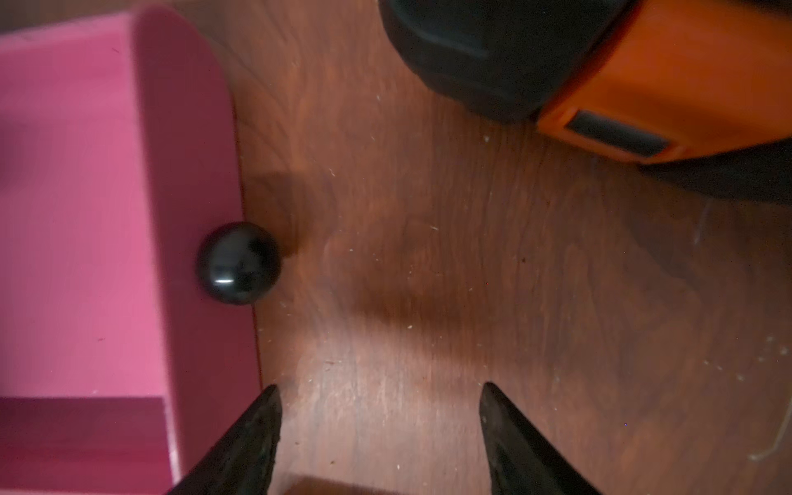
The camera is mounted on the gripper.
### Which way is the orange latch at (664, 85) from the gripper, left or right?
Right.

